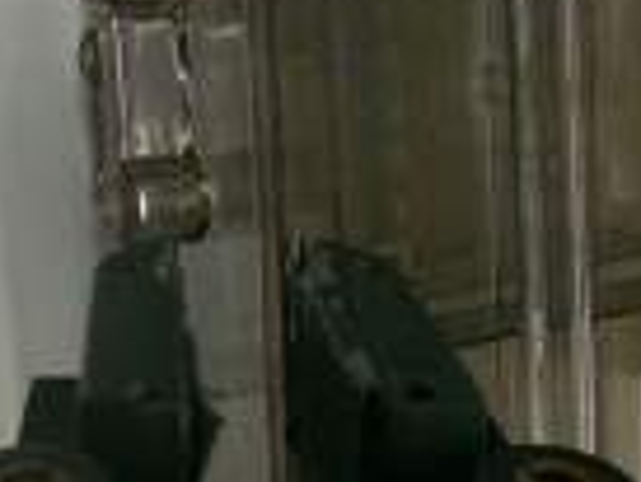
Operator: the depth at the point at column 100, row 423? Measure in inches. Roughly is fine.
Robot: Depth: 3 inches.
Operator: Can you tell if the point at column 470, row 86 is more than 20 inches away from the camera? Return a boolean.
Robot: false
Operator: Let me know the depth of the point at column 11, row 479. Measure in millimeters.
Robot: 67 millimeters from the camera.
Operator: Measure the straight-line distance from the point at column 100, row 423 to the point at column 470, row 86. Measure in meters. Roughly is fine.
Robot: 0.15 meters
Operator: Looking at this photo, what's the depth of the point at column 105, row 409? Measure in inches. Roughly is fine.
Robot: About 3 inches.
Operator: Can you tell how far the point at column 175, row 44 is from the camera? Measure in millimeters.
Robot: That's 99 millimeters.
